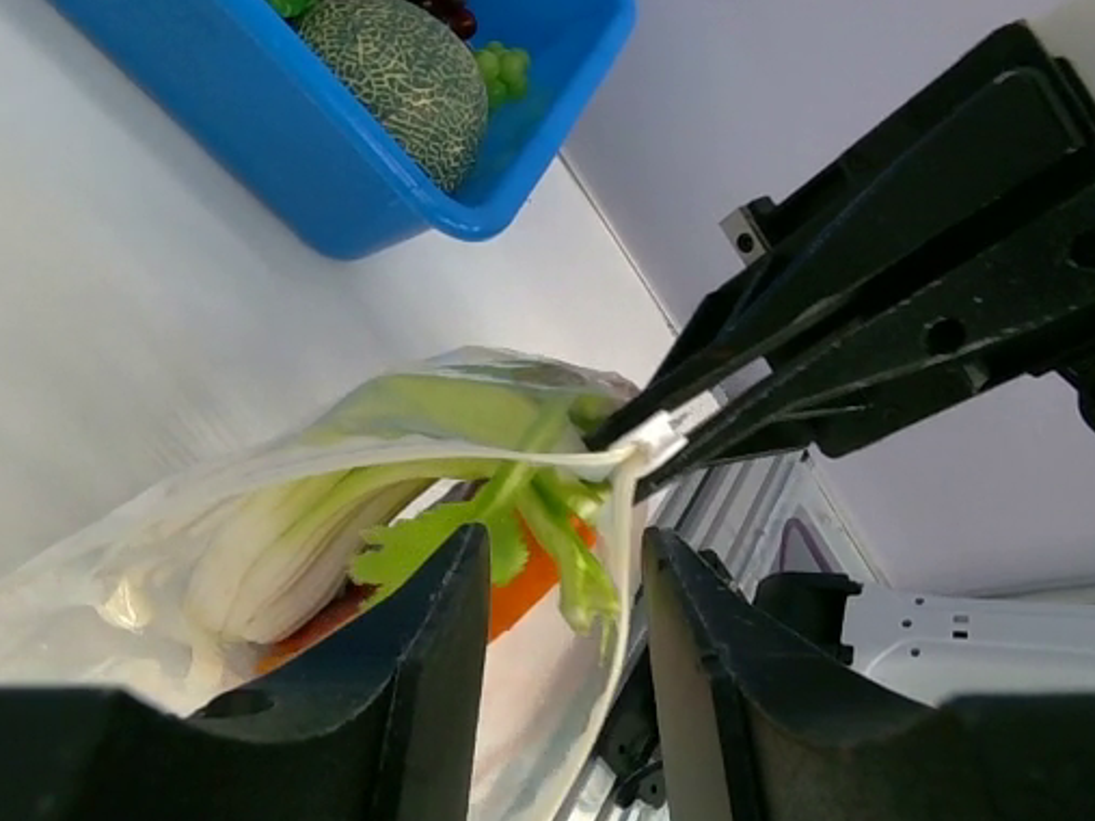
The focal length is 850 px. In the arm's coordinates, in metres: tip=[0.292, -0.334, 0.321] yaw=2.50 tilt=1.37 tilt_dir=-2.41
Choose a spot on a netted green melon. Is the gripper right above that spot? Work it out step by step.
Netted green melon: at (389, 52)
Going straight down, the gripper lands at: (65, 694)
Offset right in the image ≈ 0.040 m
Offset up in the image ≈ 0.297 m
Image right, in the arm's axes = (cos(yaw), sin(yaw)) = (cos(2.50), sin(2.50)) = (-0.801, 0.598)
Image up, in the arm's axes = (-sin(yaw), cos(yaw)) = (-0.598, -0.801)
Move = offset right × image right + offset up × image up = 0.040 × (-0.801, 0.598) + 0.297 × (-0.598, -0.801) = (-0.210, -0.214) m
Target = tip + move = (0.292, -0.334) + (-0.210, -0.214) = (0.082, -0.548) m
Distance to move = √((-0.210)² + (-0.214)²) = 0.300 m
Lined up (within 0.02 m)? 0.300 ≥ 0.02, so no
